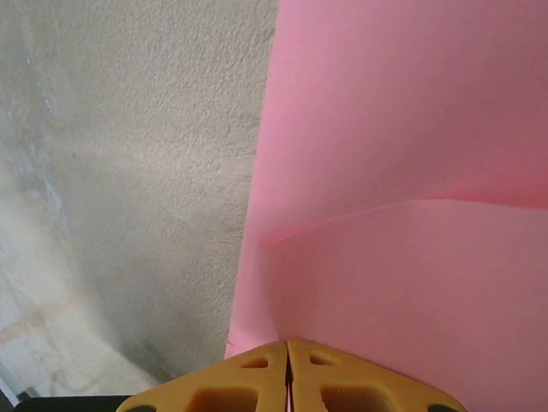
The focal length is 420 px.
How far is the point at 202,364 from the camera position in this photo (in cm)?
12.9

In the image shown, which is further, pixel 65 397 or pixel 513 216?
pixel 65 397

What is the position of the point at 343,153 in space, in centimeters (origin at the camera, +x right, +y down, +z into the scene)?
(1.0, -0.8, 6.2)

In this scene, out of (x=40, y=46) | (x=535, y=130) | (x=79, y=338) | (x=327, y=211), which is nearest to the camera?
(x=535, y=130)

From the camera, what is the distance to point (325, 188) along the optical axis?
0.07 m

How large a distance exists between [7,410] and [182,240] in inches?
4.11

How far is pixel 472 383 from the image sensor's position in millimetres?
60

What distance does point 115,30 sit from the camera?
90mm

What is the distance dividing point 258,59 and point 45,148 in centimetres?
10.9

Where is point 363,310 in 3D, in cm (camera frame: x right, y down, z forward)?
(1.6, 1.8, 7.1)

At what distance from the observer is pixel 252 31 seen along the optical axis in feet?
0.21

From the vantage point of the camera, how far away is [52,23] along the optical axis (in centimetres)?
10.7

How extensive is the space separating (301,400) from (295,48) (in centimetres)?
5.4

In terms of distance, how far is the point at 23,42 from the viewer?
0.404ft

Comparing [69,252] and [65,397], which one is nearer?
[65,397]

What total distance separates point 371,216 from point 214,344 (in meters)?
0.07

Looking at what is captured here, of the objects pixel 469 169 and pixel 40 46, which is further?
pixel 40 46

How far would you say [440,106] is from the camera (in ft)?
0.17

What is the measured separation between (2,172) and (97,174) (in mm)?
98

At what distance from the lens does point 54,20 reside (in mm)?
106

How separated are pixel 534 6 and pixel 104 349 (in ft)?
0.69

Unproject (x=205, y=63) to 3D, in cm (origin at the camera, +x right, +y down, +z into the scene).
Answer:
(-1.2, -2.6, 7.5)

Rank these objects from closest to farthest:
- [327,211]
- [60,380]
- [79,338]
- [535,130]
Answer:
[535,130] < [327,211] < [79,338] < [60,380]
